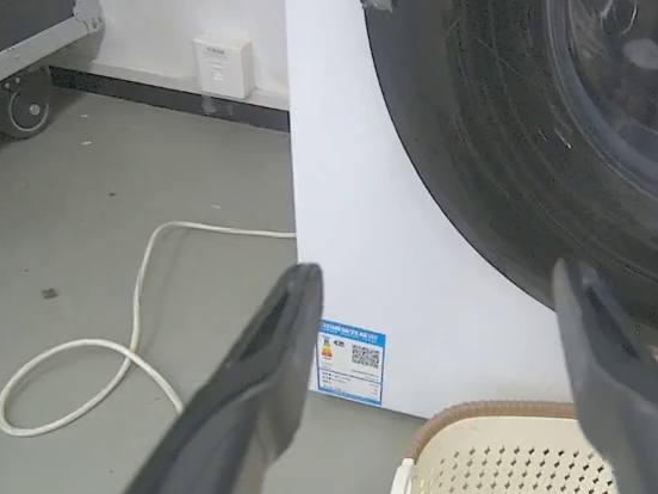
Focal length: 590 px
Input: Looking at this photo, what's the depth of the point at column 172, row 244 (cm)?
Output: It's about 87.9 cm away.
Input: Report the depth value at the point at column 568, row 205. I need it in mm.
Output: About 351 mm from the camera.
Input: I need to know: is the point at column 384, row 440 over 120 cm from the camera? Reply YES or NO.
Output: NO
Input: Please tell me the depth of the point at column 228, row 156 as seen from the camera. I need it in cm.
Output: That's 105.9 cm.
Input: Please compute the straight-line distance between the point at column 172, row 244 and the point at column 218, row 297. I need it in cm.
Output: It's about 14.1 cm.
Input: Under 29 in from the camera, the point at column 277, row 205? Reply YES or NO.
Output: NO
